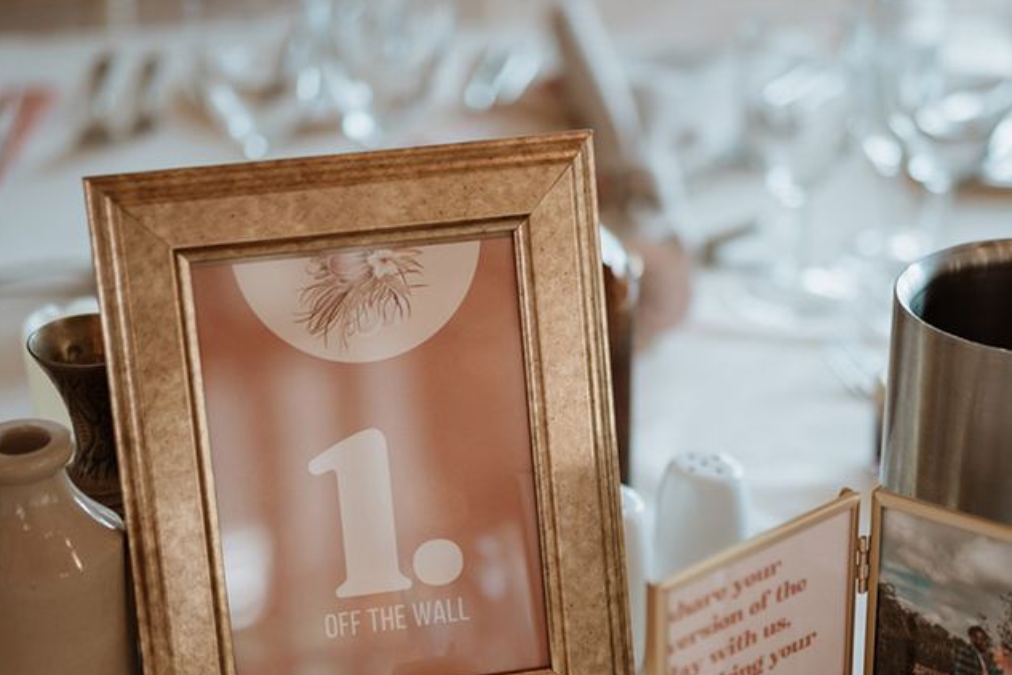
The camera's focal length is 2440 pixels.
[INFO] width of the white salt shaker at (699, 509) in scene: 4 centimetres
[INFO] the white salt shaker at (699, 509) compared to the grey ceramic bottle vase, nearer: the grey ceramic bottle vase
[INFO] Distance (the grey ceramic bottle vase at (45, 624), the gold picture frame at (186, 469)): 8 centimetres
